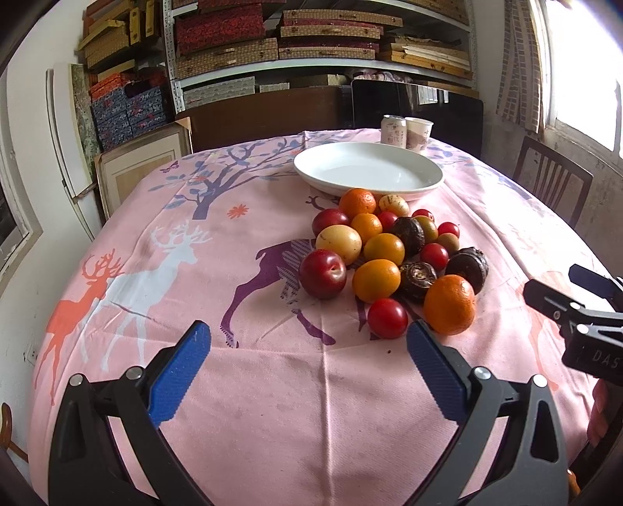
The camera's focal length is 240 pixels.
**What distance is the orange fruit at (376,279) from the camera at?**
7 inches

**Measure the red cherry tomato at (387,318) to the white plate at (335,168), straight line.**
13 inches

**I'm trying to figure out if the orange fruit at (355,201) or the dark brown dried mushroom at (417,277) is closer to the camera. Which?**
The dark brown dried mushroom

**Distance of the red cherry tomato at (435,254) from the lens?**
8 inches

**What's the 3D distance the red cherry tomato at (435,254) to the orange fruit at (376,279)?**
3 inches

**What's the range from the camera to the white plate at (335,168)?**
17 inches

